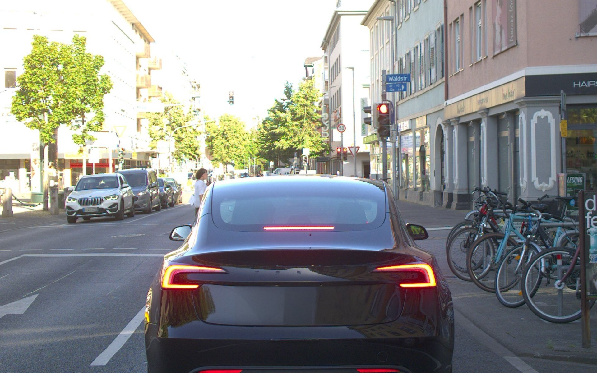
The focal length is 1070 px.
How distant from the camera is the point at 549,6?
89.0 ft

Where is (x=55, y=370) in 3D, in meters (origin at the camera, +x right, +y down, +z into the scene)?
(-1.83, 1.42, 8.11)

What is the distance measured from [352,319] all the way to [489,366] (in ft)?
9.46

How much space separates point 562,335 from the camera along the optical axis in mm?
9591

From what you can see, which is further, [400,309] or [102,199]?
[102,199]

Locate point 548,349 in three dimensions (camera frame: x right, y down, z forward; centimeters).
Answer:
(206, 136, 871)

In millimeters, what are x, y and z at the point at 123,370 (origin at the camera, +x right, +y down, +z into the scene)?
(-1302, 1411, 8033)

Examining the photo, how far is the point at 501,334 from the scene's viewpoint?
975cm

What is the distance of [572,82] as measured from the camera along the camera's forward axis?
88.1 feet

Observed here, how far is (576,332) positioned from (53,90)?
3674 centimetres

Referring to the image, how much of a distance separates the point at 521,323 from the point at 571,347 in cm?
128

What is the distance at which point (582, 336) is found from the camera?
951cm

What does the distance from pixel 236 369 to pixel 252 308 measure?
0.36 metres

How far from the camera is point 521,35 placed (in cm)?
2883

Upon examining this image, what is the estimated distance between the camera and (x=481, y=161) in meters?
37.3

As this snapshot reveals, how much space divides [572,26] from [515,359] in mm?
19859

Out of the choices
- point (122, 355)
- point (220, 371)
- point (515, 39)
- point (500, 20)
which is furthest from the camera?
point (500, 20)

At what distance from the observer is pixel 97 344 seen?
9421 millimetres

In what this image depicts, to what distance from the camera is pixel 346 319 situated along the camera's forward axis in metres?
5.70

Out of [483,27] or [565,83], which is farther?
[483,27]

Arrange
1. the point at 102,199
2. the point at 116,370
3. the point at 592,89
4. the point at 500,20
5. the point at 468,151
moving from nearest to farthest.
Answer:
the point at 116,370
the point at 592,89
the point at 500,20
the point at 102,199
the point at 468,151

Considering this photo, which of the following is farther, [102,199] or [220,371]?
[102,199]

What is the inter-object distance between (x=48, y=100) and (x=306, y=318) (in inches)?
1582
